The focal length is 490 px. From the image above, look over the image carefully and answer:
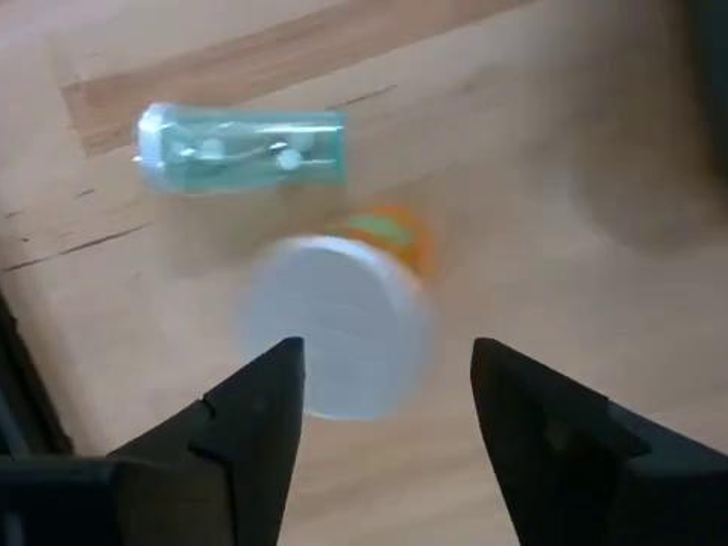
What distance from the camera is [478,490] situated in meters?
0.20

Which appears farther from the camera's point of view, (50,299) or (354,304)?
(50,299)

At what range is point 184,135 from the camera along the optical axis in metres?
0.15

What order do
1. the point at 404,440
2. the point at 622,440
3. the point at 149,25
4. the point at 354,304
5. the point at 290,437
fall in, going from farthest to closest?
1. the point at 404,440
2. the point at 149,25
3. the point at 354,304
4. the point at 290,437
5. the point at 622,440

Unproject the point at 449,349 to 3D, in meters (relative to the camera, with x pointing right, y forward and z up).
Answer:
(0.033, 0.189, -0.029)

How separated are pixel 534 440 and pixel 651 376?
0.14 meters

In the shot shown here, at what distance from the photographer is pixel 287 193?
0.18 meters

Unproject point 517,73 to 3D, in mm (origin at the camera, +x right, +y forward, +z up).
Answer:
(54, 173, 70)

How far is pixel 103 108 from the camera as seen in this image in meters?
0.17

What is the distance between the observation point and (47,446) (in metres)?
0.18

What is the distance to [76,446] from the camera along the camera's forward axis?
0.634 ft

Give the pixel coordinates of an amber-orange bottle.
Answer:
[364,305]

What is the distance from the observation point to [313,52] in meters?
0.17

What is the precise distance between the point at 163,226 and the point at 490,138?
12.3cm

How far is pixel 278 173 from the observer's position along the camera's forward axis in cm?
16.4

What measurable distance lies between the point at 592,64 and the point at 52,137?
0.19 meters

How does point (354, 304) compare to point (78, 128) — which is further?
point (78, 128)

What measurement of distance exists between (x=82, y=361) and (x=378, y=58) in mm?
159
